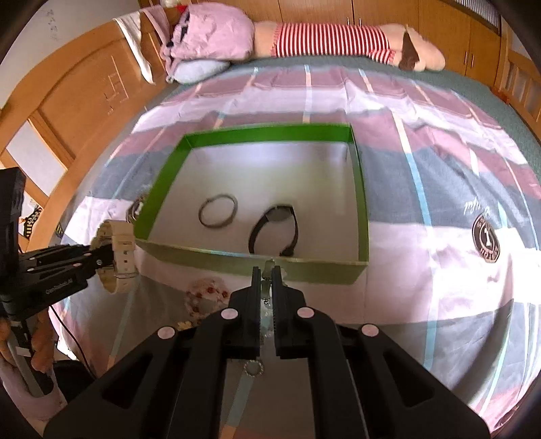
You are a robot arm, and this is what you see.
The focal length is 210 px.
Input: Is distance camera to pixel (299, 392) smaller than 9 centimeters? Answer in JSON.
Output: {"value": false}
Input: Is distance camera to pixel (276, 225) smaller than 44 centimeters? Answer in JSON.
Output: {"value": true}
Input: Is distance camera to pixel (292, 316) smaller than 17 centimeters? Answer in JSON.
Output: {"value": true}
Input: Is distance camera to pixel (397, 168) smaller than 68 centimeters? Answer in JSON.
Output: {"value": true}
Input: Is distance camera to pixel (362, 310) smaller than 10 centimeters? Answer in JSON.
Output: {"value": false}
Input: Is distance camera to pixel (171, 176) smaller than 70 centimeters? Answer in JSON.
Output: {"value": true}
